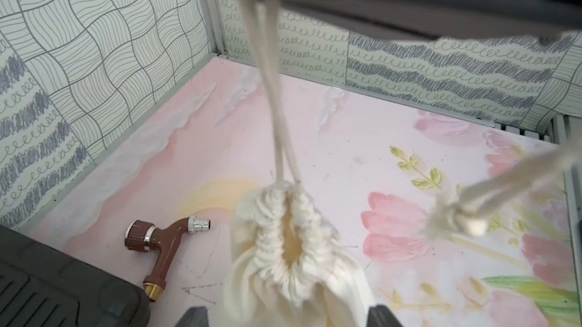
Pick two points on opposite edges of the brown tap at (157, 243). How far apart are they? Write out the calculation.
True size ≈ 7.1 cm
Edge pixels: (131, 224), (174, 256)
Size in pixels = √((174 − 131)² + (256 − 224)²) = 54 px
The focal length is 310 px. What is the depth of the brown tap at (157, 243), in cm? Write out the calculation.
Depth = focal length × true size ÷ size in pixels = 310 × 7.1 ÷ 54 = 40.8 cm
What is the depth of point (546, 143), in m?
0.523
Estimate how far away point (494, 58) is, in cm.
55.2
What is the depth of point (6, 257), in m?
0.352
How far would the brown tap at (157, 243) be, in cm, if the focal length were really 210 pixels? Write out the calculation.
Depth = focal length × true size ÷ size in pixels = 210 × 7.1 ÷ 54 = 27.6 cm
